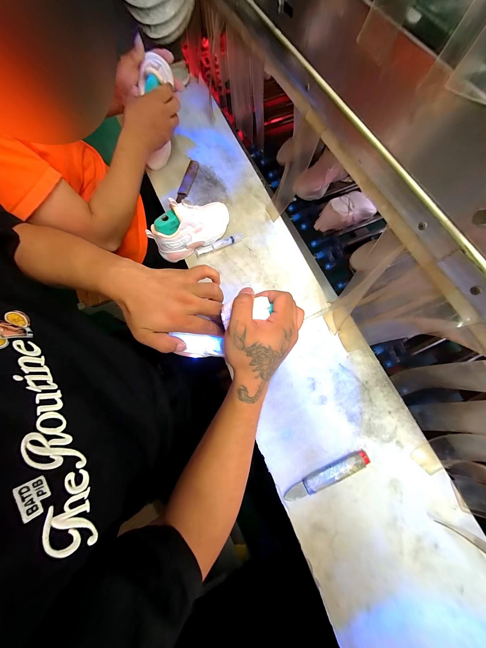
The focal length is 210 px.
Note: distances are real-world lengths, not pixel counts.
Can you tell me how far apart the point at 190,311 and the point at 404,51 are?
37.6 cm

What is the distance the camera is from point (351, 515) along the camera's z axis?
354 millimetres

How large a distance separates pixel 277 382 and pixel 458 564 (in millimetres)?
398

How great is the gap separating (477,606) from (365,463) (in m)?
0.237

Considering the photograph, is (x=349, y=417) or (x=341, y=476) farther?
(x=349, y=417)

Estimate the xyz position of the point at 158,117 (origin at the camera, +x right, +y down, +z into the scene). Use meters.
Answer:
(-0.182, -0.448, 0.445)

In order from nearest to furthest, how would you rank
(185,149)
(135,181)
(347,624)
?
(347,624) → (135,181) → (185,149)

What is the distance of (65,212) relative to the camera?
39.7 cm

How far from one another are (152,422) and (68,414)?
148mm

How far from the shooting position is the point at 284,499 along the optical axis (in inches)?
14.25

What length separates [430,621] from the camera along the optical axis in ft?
1.021

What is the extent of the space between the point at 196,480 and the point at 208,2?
976 mm

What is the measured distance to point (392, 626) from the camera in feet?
1.031

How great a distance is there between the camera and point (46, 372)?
0.226 metres

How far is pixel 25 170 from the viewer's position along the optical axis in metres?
0.336

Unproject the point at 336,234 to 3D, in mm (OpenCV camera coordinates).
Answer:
(256, -247, 565)

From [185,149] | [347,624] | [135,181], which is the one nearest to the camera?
[347,624]

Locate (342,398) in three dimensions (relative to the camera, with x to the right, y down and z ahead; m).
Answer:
(0.198, 0.149, 0.410)

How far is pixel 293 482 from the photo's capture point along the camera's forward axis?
37.0 cm

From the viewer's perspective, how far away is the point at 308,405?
40.7 centimetres

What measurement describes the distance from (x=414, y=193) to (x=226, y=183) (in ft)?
1.540

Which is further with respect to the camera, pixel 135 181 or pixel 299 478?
pixel 135 181
